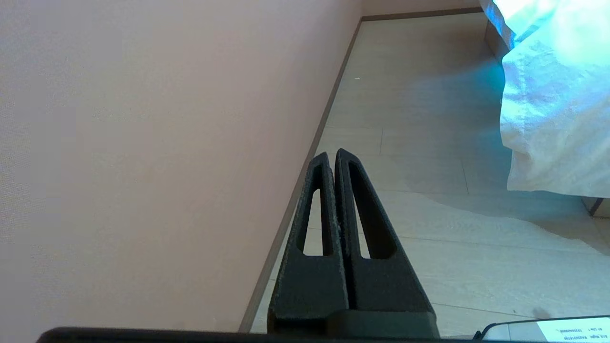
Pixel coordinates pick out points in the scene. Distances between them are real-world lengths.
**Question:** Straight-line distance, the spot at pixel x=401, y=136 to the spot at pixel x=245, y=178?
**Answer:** 824mm

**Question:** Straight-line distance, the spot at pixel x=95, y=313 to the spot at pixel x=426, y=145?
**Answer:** 1188mm

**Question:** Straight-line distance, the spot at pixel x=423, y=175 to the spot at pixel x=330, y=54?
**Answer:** 825mm

